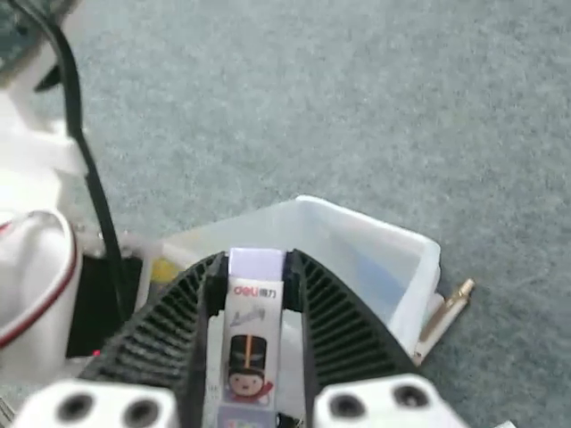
> Hey, which is nearer the camera, the white rectangular eraser located at (247, 344) or the spot at pixel (215, 58)?
The white rectangular eraser located at (247, 344).
> How far do you reckon the white rectangular eraser located at (247, 344) is from the spot at pixel (379, 34)? I need it in metres. No need to be exact.
0.37 m.
> Find the depth of the spot at pixel (356, 111). I need it in metres. No need to be exact.
0.38 m.
> So how far away from us is the spot at pixel (426, 94) in this picture? I need it in metres. No need to be exact.
0.37 m.
> How far does the spot at pixel (489, 165) lie from the point of view of this shot? I need it in metres. No need to be exact.
0.33 m.
> Need depth of the spot at pixel (330, 82) from the camera. I need it in metres. No need to be exact.
0.40 m.
> How far apart, point to point, are the spot at pixel (330, 82) and the spot at pixel (215, 58)? I need it in metres. No need to be exact.
0.14 m.
